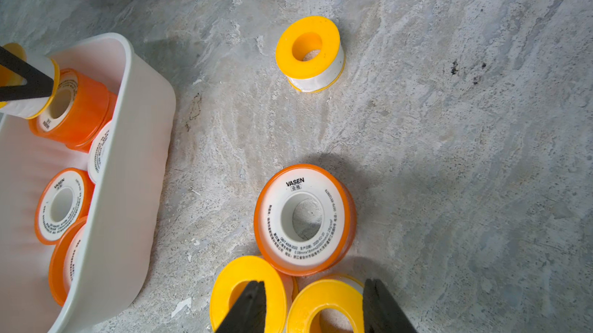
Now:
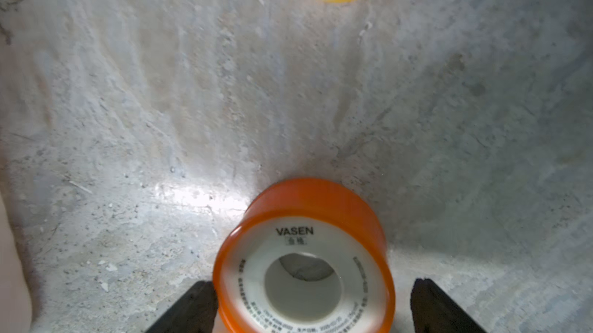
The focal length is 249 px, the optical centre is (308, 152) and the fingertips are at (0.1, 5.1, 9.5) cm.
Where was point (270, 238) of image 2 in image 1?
[283, 188]
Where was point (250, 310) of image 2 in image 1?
[273, 240]
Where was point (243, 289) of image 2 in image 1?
[270, 225]
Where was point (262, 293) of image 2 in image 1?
[280, 226]
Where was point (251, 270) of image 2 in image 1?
[274, 211]
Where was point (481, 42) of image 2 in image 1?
[380, 94]
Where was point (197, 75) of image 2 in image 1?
[258, 130]
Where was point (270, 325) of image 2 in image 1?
[284, 249]
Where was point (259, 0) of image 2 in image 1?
[285, 97]
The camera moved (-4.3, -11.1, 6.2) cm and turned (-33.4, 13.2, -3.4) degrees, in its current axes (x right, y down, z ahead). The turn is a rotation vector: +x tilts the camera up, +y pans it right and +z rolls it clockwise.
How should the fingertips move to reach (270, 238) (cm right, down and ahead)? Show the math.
Match in image 1: (283, 188)
Lens distortion: small
With the camera's turn undone = (283, 188) rotated by (33.4, -13.2, 3.4) degrees = (218, 28)
Parallax in y = 28 − 238 = -210 px
Pixels from centre = 28 − 152 = -124 px
Depth = (focal length × move down − pixels from centre × move ahead) / parallax = (249 × (-11.1) − (-124) × 6.2) / (-210) = (-2763.9 − (-768.8)) / (-210) = -1995.1 / (-210) = 9.5 cm
Right of the camera ≈ -1.4 cm
Down from the camera ≈ 3.1 cm
From the fingertips = (right, down, depth) − fingertips = (-1.4, 3.1, 9.5) − (0.1, 5.1, 9.5) = (-1.5, -2.0, 0.0) cm
Would closing now pinch that exact spot? no
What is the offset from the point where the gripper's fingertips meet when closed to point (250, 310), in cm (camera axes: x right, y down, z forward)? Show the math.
Match in image 1: (273, 240)
Lens distortion: small
With the camera's turn undone = (273, 240) rotated by (33.4, -13.2, 3.4) degrees = (211, 86)
Parallax in y = 86 − 310 = -224 px
Pixels from centre = 86 − 152 = -66 px
Depth = (focal length × move down − pixels from centre × move ahead) / parallax = (249 × (-11.1) − (-66) × 6.2) / (-224) = (-2763.9 − (-409.2)) / (-224) = -2354.7 / (-224) = 10.5 cm
Right of the camera ≈ -2.5 cm
Down from the camera ≈ 6.3 cm
From the fingertips = (right, down, depth) − fingertips = (-2.5, 6.3, 10.5) − (0.1, 5.1, 9.5) = (-2.6, 1.2, 1.0) cm
Would closing now pinch that exact spot? maybe
